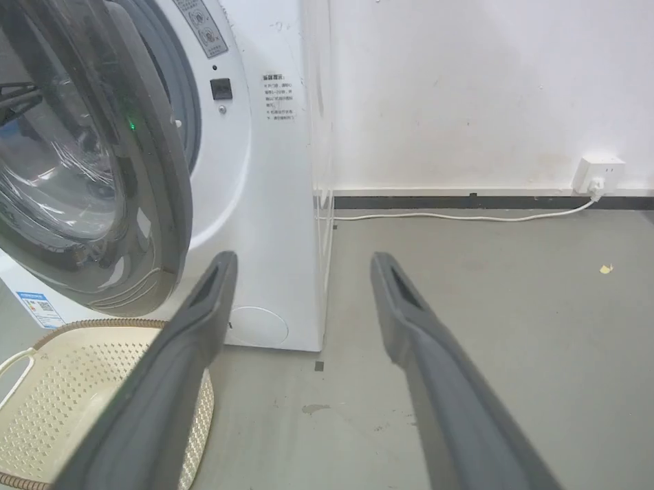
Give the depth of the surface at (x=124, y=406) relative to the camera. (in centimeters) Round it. The camera is 6 centimetres from the surface at (x=124, y=406).
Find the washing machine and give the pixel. (x=261, y=205)
